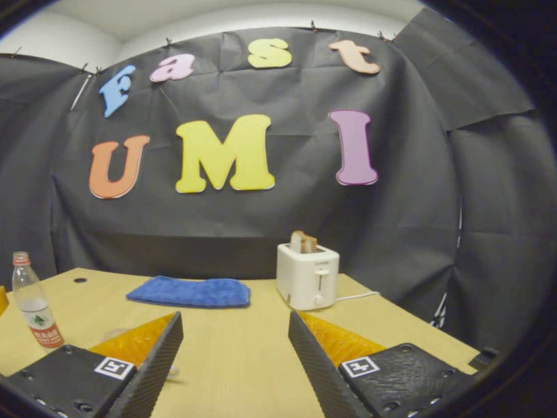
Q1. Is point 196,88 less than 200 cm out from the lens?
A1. yes

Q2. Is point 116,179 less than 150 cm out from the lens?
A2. yes

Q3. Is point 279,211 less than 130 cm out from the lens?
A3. yes

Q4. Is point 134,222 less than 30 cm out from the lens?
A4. no

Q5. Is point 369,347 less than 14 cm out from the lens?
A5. yes

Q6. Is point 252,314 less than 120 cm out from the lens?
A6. yes

